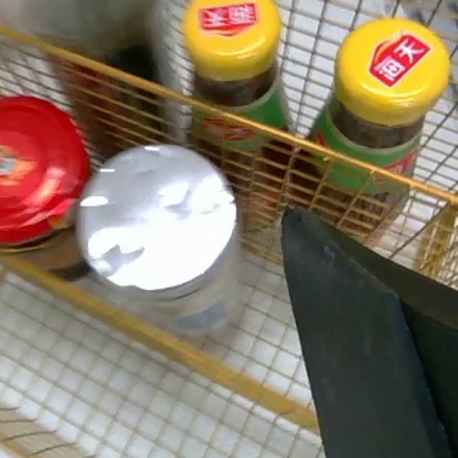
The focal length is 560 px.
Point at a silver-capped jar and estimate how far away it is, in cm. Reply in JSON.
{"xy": [155, 216], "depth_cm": 20.0}
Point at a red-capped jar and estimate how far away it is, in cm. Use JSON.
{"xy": [12, 171], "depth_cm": 23.0}
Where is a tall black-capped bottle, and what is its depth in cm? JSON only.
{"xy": [103, 2], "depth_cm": 21.3}
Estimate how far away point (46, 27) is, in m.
0.22
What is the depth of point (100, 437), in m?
0.34
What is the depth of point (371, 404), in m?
0.09
